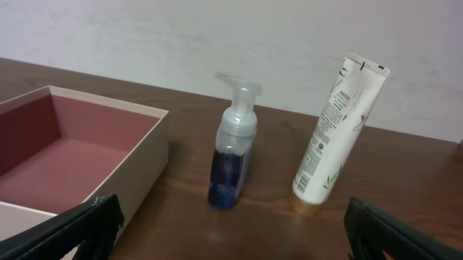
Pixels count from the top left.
Check the distance from my fingertips to the bottle @ (235,136). Round it. Answer: approx. 17 cm
